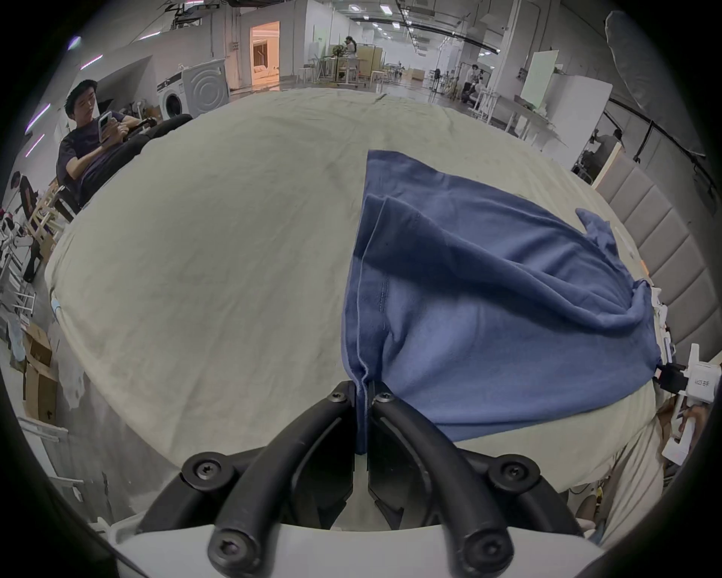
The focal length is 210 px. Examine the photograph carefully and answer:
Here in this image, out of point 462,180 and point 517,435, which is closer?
point 517,435

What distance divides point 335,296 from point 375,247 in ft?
0.16

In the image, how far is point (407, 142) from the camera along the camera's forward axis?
29.8 centimetres

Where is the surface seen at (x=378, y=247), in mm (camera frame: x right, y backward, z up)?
(13, -157, 32)

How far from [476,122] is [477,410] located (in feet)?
3.10

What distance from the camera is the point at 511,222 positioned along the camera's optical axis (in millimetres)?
198

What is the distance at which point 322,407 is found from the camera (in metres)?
0.08

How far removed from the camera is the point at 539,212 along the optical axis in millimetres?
215

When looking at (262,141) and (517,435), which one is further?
(262,141)

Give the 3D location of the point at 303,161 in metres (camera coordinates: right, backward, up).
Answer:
(-0.072, -0.230, 0.160)

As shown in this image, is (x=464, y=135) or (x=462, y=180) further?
(x=464, y=135)

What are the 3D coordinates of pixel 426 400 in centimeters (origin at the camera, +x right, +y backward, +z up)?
(4.0, -11.7, -6.8)

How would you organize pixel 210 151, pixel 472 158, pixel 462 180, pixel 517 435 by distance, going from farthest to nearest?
pixel 472 158, pixel 210 151, pixel 462 180, pixel 517 435

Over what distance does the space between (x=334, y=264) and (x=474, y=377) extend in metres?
0.13

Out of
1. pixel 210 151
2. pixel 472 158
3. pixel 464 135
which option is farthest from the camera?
pixel 464 135

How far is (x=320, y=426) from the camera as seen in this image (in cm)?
6.8

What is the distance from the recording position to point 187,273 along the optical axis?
5.38 inches

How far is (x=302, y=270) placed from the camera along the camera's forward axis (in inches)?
5.84

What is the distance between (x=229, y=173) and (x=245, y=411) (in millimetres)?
264

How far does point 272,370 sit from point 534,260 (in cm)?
25.4

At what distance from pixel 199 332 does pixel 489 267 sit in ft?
0.71

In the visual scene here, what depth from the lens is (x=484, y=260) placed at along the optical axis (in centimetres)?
14.9

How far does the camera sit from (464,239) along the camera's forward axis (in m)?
0.18
